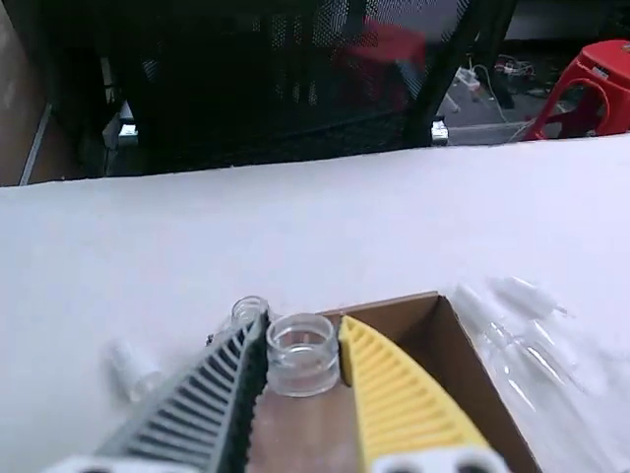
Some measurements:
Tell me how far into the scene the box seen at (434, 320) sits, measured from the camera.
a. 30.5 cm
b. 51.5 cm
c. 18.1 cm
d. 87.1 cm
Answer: a
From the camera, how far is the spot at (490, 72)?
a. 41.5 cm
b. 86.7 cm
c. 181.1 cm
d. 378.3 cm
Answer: c
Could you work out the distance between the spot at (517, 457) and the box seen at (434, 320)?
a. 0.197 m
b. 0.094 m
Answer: b
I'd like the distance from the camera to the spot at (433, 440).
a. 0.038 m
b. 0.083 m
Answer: b
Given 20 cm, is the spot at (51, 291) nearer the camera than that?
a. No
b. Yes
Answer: a
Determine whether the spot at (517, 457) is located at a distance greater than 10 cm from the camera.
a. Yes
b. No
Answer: a
